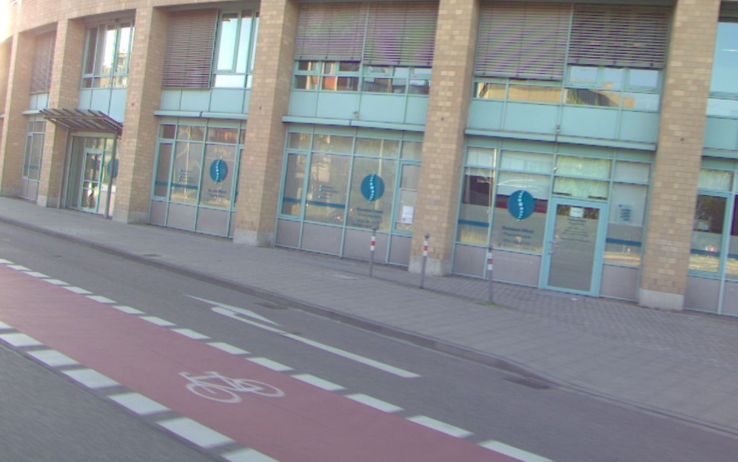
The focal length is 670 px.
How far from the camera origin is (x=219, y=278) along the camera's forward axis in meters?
12.7

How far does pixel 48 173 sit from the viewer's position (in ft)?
83.9

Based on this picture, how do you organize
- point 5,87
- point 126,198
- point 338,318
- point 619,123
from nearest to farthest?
point 338,318 → point 619,123 → point 126,198 → point 5,87

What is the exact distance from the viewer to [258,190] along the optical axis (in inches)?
751

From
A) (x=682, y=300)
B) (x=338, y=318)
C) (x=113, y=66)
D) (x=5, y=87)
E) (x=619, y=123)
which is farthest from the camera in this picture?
(x=5, y=87)

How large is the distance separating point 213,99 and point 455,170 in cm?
868

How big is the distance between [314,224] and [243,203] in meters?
2.12

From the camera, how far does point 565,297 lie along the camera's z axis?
15342 millimetres

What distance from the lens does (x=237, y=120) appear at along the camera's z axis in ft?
67.1

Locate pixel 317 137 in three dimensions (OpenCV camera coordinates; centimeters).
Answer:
(-149, -260, 1952)

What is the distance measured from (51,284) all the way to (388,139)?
397 inches

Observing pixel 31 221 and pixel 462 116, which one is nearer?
pixel 462 116

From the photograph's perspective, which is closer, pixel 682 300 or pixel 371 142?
pixel 682 300

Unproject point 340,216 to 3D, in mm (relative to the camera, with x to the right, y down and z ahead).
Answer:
(-772, -386, 18777)

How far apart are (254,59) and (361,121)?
6019 mm

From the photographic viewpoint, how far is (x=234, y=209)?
20.5 metres

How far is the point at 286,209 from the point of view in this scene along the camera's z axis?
19646 mm

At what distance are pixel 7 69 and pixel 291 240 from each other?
22.9m

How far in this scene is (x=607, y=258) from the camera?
15982 millimetres

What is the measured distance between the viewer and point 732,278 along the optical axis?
15.2 metres

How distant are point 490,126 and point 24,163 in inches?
872

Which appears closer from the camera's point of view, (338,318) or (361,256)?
(338,318)

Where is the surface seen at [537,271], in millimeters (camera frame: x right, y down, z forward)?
(4156, 954, 16506)
